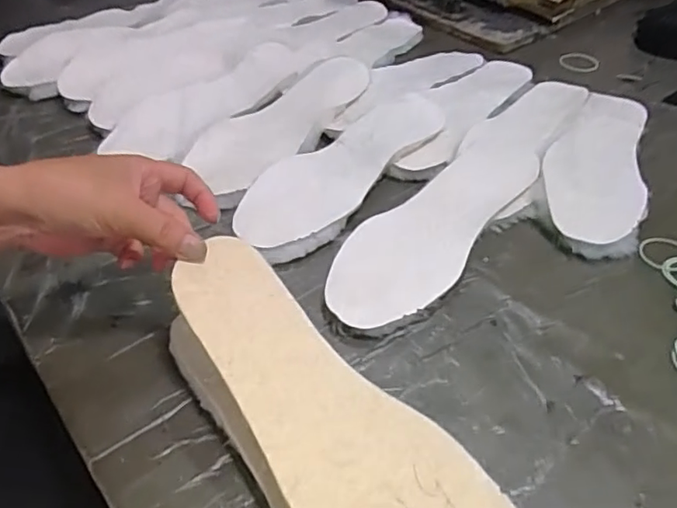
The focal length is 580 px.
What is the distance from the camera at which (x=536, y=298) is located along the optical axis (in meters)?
0.460

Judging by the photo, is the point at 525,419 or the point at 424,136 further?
the point at 424,136

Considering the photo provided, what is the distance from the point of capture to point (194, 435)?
0.367m

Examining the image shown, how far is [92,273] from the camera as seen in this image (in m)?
0.460

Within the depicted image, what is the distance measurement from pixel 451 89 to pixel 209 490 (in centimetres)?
50.8

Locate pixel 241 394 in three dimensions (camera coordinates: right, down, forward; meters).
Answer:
(-0.056, 0.080, 0.334)

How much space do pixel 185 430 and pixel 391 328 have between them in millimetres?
160

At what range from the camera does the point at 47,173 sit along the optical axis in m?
0.338

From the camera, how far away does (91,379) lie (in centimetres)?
39.1

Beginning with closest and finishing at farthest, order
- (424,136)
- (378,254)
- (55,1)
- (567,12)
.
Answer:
(378,254) < (424,136) < (567,12) < (55,1)

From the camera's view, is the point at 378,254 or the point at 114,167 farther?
the point at 378,254

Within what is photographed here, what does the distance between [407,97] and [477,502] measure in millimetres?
425

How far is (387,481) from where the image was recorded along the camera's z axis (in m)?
0.311

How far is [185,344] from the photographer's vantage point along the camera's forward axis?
390 mm

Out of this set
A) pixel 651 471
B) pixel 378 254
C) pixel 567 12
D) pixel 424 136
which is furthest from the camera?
pixel 567 12

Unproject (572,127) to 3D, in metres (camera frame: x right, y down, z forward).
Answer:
(0.239, -0.130, 0.601)

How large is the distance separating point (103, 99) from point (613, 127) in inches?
21.77

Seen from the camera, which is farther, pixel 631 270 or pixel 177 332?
pixel 631 270

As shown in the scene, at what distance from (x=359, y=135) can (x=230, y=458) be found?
34.6cm

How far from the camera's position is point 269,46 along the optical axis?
0.686 m

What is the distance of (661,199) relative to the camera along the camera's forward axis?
0.563 meters

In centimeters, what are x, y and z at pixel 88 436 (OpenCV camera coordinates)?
(-15.7, 11.4, 36.1)

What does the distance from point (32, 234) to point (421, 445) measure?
0.260 m
